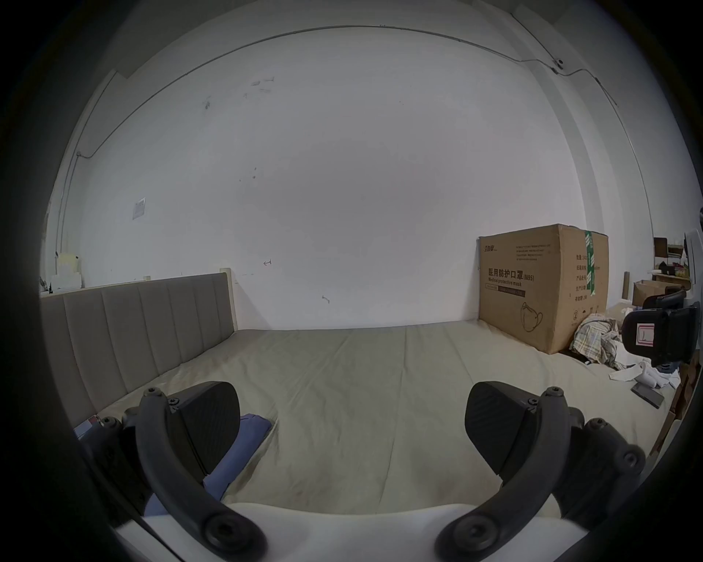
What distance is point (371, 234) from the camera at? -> ~1099 millimetres
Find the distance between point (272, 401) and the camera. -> ~474 millimetres
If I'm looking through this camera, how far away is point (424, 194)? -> ~1060 millimetres
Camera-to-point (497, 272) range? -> ~919 millimetres
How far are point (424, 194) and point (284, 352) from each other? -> ~1081 millimetres
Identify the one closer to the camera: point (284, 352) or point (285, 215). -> Point (284, 352)
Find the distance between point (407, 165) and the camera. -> ~1044 millimetres
